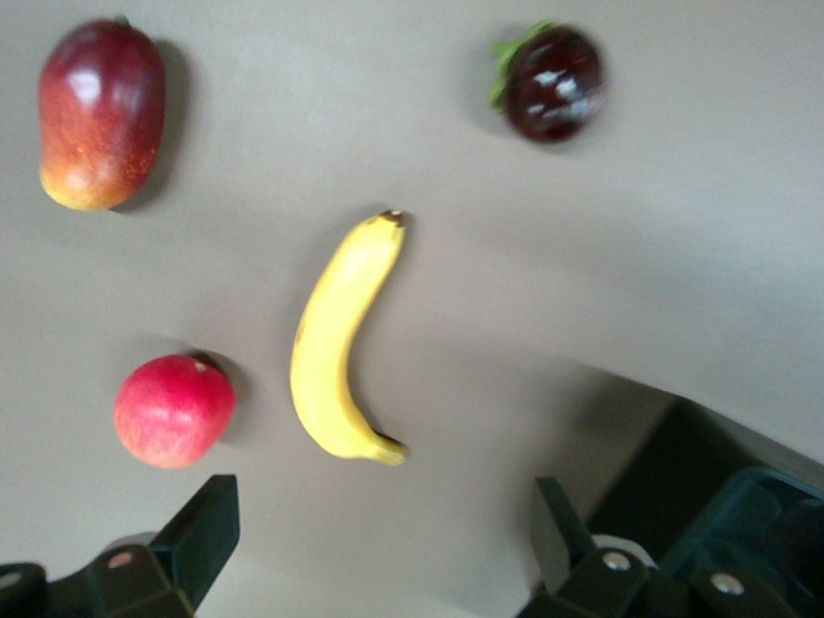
Input: Scanning the image left to right, which of the banana at pixel (353, 277) or the apple at pixel (175, 399) would the arm reach last?
[a] the banana
[b] the apple
Output: a
Input: Compared with the left side of the image, does the right side show less or more of the apple at pixel (175, 399)?
[a] less
[b] more
Output: a
Input: If the photo were a map with north at the top, would the apple at pixel (175, 399) be south of the banana at pixel (353, 277)?
[a] yes
[b] no
Output: a
